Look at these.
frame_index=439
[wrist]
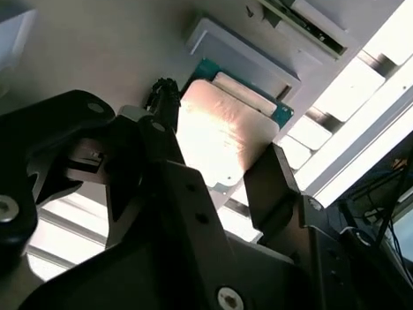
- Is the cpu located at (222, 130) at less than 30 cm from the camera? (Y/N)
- Y
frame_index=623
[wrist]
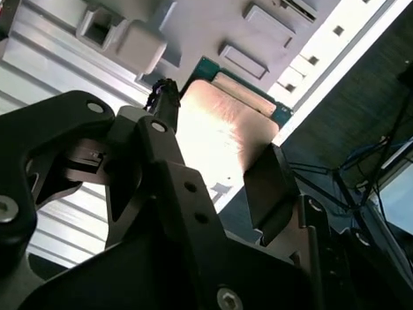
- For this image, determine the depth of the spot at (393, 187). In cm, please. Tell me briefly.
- About 138.3 cm.
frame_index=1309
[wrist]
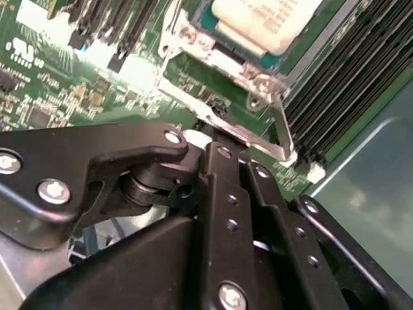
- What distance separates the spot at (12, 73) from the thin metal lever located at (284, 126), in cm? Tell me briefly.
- My estimate is 15.2 cm.
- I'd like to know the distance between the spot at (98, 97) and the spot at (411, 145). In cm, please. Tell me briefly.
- It comes to 16.4 cm.
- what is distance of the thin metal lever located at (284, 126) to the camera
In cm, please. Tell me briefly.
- Somewhere near 19.4 cm.
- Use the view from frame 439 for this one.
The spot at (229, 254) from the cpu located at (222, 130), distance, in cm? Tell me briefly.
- About 7.8 cm, straight-line.
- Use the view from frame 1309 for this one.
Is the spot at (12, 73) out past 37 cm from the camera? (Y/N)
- N
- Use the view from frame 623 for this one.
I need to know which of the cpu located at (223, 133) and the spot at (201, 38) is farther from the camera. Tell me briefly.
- Looks like the spot at (201, 38).
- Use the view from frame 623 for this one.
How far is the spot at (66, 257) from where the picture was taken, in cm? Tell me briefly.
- It's roughly 57.9 cm from the lens.
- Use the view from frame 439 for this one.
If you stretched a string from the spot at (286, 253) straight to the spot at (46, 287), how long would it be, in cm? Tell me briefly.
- Roughly 6.9 cm in a straight line.
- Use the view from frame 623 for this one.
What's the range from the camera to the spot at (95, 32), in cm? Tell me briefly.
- Approximately 34.9 cm.
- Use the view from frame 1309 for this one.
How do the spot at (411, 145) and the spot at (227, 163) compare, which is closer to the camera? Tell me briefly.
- It looks like the spot at (227, 163) is nearer.
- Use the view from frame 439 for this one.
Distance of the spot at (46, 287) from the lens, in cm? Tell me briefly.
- Estimated at 6.1 cm.
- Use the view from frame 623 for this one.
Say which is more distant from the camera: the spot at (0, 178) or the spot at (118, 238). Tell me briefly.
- The spot at (118, 238) is farther.
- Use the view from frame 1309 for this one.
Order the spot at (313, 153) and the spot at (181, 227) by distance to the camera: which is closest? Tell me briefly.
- The spot at (181, 227), I think.
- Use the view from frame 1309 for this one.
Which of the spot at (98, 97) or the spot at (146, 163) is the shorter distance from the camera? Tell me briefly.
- The spot at (146, 163) is in front.
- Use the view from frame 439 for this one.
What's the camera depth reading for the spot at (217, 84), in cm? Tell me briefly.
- It's roughly 13.9 cm from the lens.
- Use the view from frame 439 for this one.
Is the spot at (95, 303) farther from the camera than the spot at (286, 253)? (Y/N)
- N
